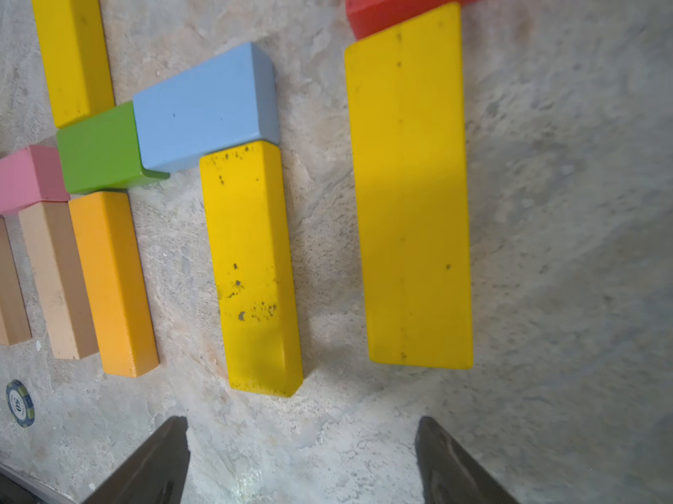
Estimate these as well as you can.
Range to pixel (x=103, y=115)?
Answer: I'd estimate 12.0 cm.
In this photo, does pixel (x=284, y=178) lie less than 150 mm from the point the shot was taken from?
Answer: yes
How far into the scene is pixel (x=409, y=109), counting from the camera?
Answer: Depth: 8.4 cm.
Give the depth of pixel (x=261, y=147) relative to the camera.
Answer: 9.8 cm, roughly.
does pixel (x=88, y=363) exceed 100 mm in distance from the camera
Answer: yes
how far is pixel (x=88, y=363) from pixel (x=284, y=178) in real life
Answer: I get 18.8 cm.
